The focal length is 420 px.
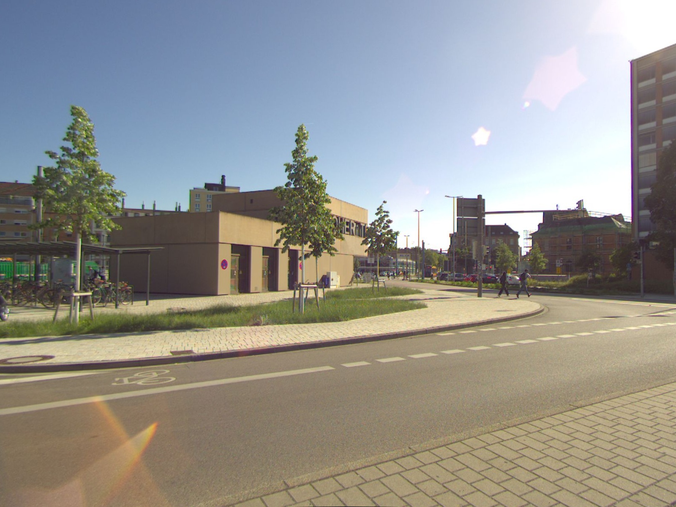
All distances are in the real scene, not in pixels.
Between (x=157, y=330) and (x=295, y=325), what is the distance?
129 inches

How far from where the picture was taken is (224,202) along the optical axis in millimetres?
34992

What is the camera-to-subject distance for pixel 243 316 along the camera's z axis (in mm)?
12231

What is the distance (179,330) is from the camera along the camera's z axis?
9.97 metres

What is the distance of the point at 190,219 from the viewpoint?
79.7 feet

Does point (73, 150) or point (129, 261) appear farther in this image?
point (129, 261)

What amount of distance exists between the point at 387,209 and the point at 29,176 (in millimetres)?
19496

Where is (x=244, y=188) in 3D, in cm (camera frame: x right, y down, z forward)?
(-760, -506, 3407)

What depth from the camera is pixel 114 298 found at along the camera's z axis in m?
17.8

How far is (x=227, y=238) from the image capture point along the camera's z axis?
2423cm

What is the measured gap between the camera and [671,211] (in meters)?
45.2

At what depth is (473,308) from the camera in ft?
48.7

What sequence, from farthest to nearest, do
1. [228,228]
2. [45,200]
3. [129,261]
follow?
[129,261] > [228,228] > [45,200]

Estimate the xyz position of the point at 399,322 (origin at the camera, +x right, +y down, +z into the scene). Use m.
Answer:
(1.63, 1.74, 10.87)

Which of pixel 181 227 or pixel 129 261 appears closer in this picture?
pixel 181 227

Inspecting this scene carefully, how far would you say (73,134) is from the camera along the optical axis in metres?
11.7

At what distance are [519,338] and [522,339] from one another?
112 mm

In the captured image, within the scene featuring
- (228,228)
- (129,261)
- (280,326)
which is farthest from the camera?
(129,261)

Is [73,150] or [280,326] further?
[73,150]

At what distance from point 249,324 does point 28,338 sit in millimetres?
4682

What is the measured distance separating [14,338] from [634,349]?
490 inches

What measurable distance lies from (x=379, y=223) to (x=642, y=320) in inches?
669

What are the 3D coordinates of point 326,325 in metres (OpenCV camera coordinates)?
(-0.27, 1.74, 10.41)
